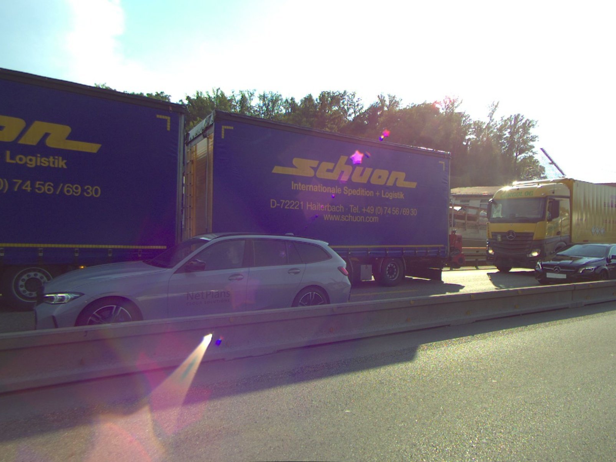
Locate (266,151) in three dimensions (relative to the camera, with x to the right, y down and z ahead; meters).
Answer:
(-0.99, -1.80, 8.89)

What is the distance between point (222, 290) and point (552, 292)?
7.41m

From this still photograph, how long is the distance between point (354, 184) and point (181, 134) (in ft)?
15.2

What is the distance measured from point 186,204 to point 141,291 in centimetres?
540

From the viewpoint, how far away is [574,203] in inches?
661

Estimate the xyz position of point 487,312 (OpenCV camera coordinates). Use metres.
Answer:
(3.31, 1.44, 7.09)

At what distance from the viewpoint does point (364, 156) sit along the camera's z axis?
34.4 ft

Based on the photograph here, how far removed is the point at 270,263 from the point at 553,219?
14.7m

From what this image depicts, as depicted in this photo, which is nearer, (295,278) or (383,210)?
(295,278)

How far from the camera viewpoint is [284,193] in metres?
9.16

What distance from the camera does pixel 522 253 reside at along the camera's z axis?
15709 millimetres

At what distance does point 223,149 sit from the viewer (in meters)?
8.32

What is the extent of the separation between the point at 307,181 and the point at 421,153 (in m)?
4.30

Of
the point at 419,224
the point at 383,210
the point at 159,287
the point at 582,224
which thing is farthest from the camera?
the point at 582,224

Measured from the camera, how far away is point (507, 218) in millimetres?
16308

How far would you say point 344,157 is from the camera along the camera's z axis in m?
10.1

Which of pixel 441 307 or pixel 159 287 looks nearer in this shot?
pixel 159 287

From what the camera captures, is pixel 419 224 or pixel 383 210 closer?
pixel 383 210

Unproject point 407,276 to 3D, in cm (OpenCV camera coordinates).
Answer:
(341, 151, 1317)

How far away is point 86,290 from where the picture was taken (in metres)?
4.46

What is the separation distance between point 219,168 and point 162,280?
12.9 feet

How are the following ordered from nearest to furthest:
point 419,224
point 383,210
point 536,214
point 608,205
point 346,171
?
point 346,171 < point 383,210 < point 419,224 < point 536,214 < point 608,205

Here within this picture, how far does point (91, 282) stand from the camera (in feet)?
14.8
